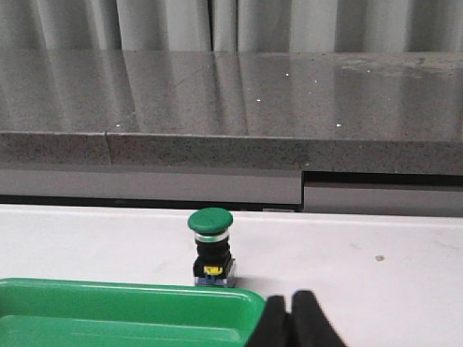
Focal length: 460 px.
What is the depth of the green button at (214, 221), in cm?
37.6
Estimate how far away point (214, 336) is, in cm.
37.2
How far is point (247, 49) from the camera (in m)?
1.005
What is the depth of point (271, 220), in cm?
54.4
